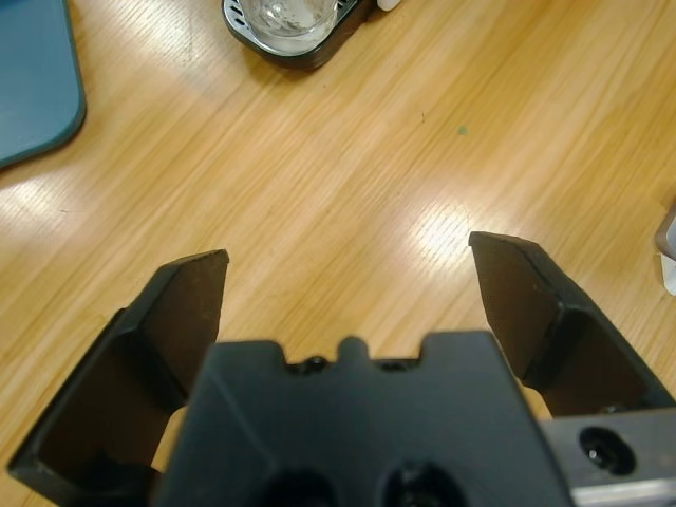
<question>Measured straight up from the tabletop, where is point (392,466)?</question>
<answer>0.183 m</answer>
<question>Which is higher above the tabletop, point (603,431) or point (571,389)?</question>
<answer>point (603,431)</answer>
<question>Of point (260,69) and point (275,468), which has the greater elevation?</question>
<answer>point (275,468)</answer>
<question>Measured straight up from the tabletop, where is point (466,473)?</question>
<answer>0.185 m</answer>
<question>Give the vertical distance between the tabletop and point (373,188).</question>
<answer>0.000 m</answer>
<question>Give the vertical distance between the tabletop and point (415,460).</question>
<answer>0.183 m</answer>
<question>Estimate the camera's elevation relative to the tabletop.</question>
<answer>0.226 m</answer>
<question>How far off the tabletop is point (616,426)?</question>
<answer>0.177 m</answer>
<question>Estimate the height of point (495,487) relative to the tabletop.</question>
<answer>0.186 m</answer>
